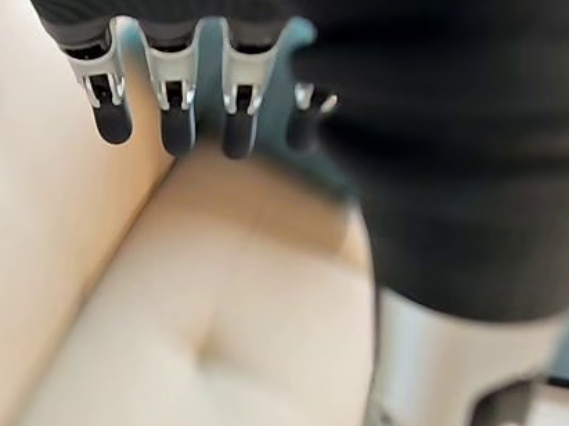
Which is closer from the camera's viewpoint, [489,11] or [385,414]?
[489,11]

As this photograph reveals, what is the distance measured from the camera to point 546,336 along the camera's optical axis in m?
0.070

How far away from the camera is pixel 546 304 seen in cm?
6.6

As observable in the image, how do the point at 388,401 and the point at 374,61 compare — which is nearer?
the point at 374,61

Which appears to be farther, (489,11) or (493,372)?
(493,372)

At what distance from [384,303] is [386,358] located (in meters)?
0.013

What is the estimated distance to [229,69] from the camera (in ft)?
0.539

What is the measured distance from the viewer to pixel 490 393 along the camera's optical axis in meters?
0.075

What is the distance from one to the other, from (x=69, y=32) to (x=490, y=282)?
0.101 meters

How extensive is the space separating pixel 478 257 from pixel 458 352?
1.8 cm

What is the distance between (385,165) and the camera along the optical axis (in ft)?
0.209

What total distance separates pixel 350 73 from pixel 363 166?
0.014m

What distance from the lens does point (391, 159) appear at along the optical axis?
6.3 centimetres

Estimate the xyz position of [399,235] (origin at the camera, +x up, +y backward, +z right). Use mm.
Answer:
(-4, -69, 17)

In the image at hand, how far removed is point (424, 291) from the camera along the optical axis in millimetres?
70

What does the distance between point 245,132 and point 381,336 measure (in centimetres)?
13.1

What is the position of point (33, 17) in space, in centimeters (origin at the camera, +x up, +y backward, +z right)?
(18.1, -38.4, -23.2)

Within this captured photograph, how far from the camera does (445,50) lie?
0.052 meters

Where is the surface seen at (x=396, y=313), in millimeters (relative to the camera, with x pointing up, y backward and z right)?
(-17, -77, 19)

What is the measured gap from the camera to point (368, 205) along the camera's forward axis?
2.81 inches

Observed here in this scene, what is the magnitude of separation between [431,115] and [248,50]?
0.357ft
